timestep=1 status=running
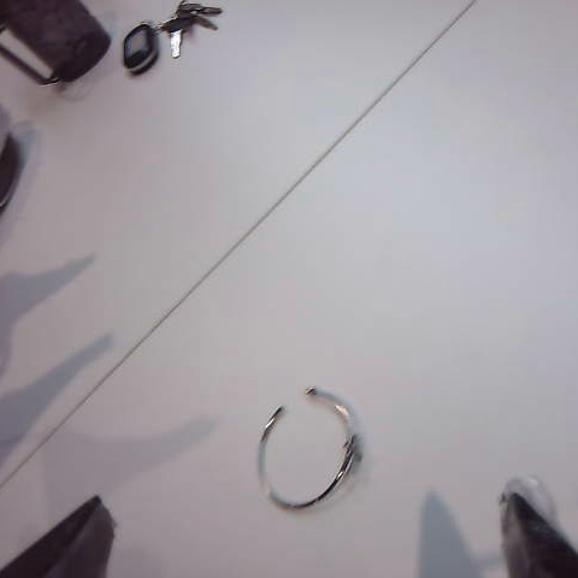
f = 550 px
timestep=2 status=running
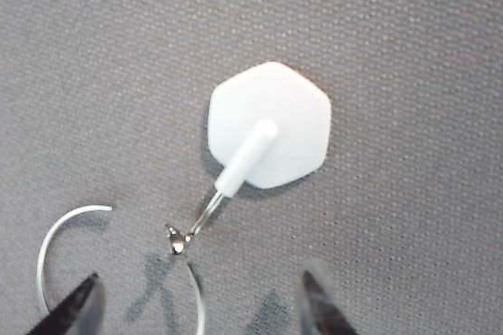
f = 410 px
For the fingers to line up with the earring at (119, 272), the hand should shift 0.03 metres to the left.
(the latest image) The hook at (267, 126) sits 0.04 metres from the gripper's fingertips.
